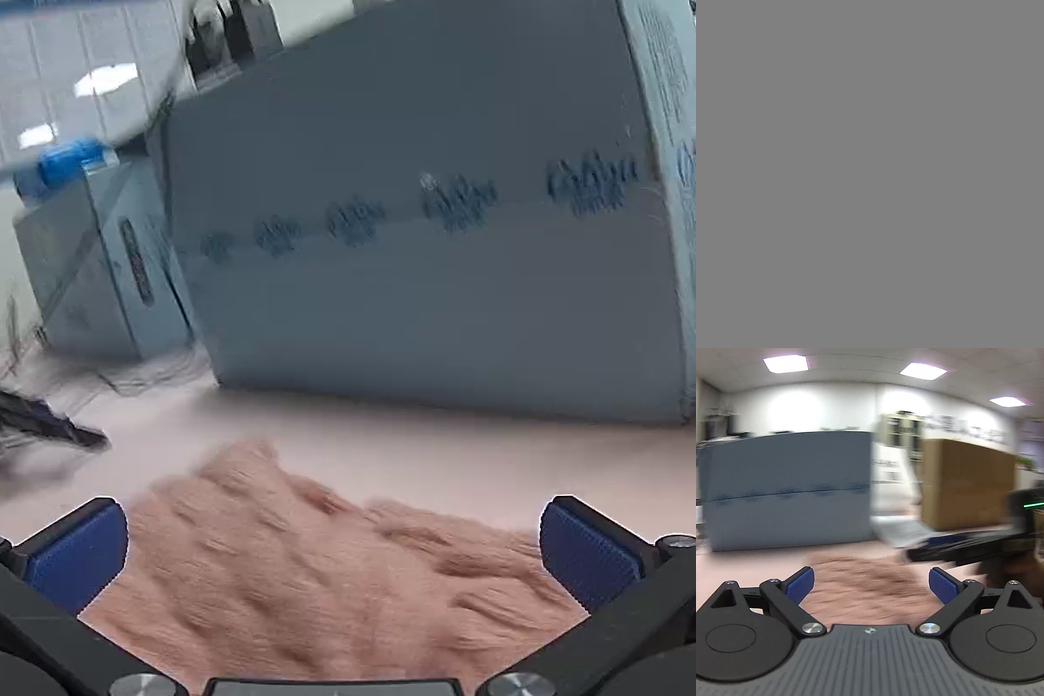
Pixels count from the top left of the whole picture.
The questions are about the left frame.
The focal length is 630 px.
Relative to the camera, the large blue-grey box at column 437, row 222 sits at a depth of forty centimetres.
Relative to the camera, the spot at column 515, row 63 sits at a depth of thirty-two centimetres.
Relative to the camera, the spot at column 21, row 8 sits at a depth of two hundred fifteen centimetres.
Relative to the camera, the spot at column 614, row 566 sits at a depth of ten centimetres.
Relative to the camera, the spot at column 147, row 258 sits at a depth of eighty-five centimetres.
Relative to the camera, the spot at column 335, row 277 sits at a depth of forty-eight centimetres.
